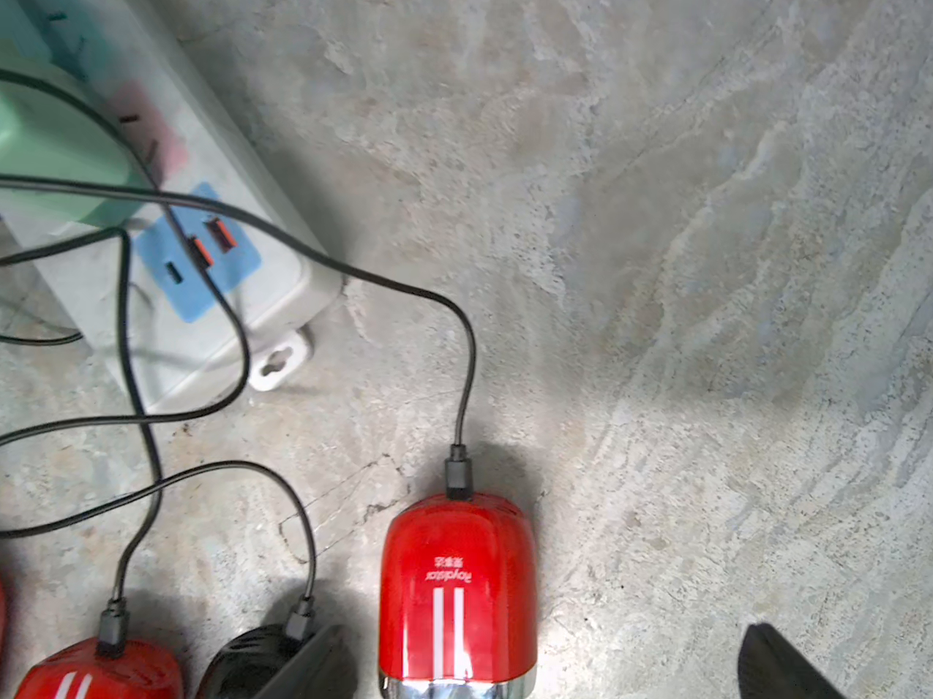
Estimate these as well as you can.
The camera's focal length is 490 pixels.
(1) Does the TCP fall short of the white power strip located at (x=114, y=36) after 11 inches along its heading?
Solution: no
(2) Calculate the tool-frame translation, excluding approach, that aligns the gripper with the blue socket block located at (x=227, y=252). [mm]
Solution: left by 111 and up by 46
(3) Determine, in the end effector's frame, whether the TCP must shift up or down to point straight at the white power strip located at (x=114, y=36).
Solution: up
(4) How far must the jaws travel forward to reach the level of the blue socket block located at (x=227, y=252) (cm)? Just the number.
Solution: 10.8
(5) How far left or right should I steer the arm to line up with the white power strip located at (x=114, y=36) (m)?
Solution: left by 0.151
